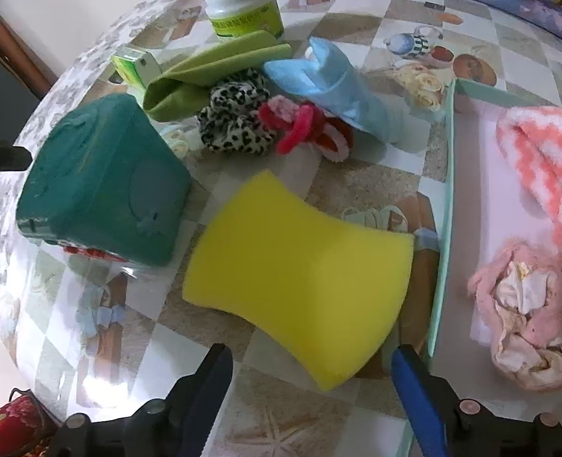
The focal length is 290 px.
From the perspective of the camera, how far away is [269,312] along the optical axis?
120 millimetres

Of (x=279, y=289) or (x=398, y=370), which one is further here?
(x=279, y=289)

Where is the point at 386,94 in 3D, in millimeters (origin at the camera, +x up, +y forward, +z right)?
(100, 189, 74)

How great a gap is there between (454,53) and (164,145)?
0.248 m

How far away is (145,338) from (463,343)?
181 millimetres

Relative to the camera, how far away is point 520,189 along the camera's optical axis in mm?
135

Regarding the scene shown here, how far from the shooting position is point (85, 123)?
11.5 cm

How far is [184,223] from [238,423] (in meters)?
0.125

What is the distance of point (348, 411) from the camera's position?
0.119 meters

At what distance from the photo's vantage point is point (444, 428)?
0.169 ft

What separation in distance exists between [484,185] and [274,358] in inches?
6.09

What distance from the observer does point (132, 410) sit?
5.52 inches

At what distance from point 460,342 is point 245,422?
0.386ft

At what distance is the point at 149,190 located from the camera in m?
0.148

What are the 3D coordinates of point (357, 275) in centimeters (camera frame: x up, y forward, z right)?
(-1.9, 11.6, 3.2)

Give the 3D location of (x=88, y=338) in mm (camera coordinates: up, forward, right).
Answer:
(-74, 170, -144)

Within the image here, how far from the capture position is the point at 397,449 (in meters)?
0.104

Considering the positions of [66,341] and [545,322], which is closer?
[545,322]

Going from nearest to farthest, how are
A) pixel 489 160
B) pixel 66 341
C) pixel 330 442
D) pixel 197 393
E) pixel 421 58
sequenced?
1. pixel 197 393
2. pixel 330 442
3. pixel 489 160
4. pixel 66 341
5. pixel 421 58

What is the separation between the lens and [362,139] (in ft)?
0.581

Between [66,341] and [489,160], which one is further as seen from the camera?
[66,341]

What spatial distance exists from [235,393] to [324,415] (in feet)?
0.158

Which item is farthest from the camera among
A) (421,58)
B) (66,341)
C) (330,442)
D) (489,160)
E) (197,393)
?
(421,58)
